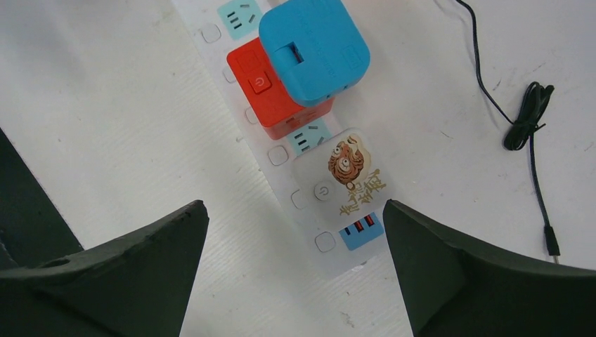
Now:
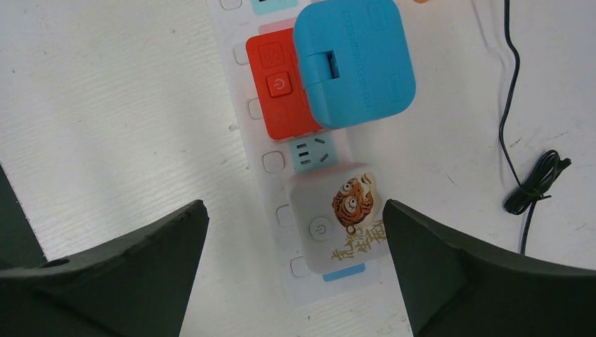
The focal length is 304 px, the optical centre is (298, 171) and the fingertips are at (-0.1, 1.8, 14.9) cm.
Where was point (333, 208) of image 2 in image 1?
[330, 171]
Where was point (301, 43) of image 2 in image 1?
[267, 43]
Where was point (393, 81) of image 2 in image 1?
[349, 52]
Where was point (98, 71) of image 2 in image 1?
[122, 122]
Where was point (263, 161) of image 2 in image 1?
[269, 157]
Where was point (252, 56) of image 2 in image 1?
[234, 66]
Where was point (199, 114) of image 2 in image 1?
[209, 134]
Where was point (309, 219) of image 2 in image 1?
[312, 186]
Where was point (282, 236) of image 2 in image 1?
[301, 218]
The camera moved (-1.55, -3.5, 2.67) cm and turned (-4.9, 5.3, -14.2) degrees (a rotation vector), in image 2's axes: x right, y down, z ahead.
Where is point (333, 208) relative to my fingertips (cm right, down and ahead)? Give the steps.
Match in image 1: (330, 171)
Lens distortion: small
Without the rotation = (330, 171) rotated by (4.9, -5.3, 14.2) degrees = (304, 150)
Shift in y = 150 - 208 = -58 px
Pixels from centre = 150 - 171 = -21 px
Depth = (focal length * move down - pixels from centre * move ahead) / shift = (304 * (-3.5) - (-21) * 2.67) / (-58) = (-1064 - (-56.07)) / (-58) = -1007.93 / (-58) = 17.4 cm
Right of the camera = (x - centre x) * depth / focal length = (333 - 298) * 17.4 / 304 = 2.0 cm
Down from the camera = (y - centre y) * depth / focal length = (208 - 171) * 17.4 / 304 = 2.1 cm
From the fingertips = (right, down, depth) - fingertips = (2.0, 2.1, 17.4) - (-0.1, 1.8, 14.9) = (2.1, 0.3, 2.5) cm
If I closed now, would that point be between the fingertips? no
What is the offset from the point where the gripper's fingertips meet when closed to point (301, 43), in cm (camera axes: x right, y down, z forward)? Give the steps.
Match in image 1: (267, 43)
Lens distortion: small
Without the rotation = (267, 43) rotated by (4.9, -5.3, 14.2) degrees = (274, 3)
Shift in y = 3 - 43 = -40 px
Pixels from centre = 3 - 171 = -168 px
Depth = (focal length * move down - pixels from centre * move ahead) / shift = (304 * (-3.5) - (-168) * 2.67) / (-40) = (-1064 - (-448.56)) / (-40) = -615.44 / (-40) = 15.4 cm
Right of the camera = (x - centre x) * depth / focal length = (301 - 298) * 15.4 / 304 = 0.2 cm
Down from the camera = (y - centre y) * depth / focal length = (43 - 171) * 15.4 / 304 = -6.5 cm
From the fingertips = (right, down, depth) - fingertips = (0.2, -6.5, 15.4) - (-0.1, 1.8, 14.9) = (0.3, -8.3, 0.5) cm
If I closed now, would that point be between the fingertips? no
